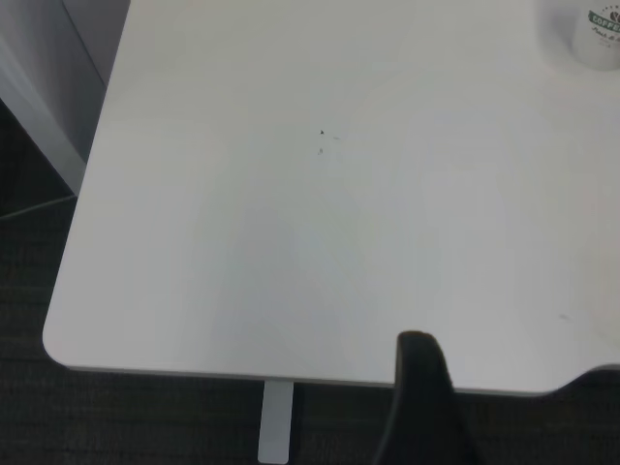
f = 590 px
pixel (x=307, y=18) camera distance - 25.3 inches.
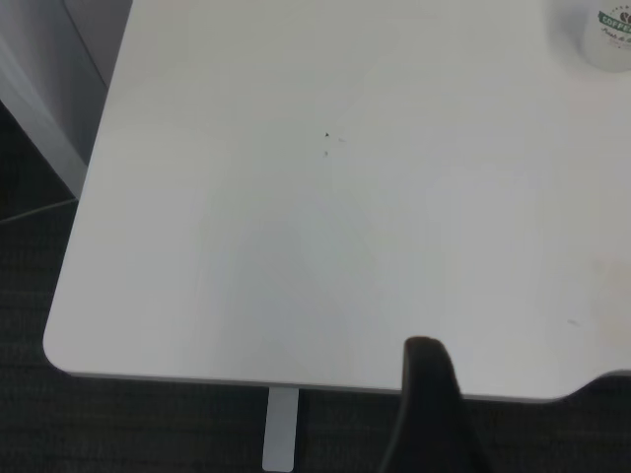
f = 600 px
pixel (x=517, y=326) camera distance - 19.1 inches.
